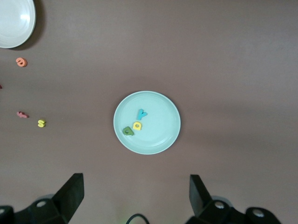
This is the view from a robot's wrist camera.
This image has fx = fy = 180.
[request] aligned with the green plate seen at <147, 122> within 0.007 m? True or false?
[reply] false
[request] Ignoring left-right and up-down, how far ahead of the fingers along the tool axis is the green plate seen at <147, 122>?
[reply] about 390 mm
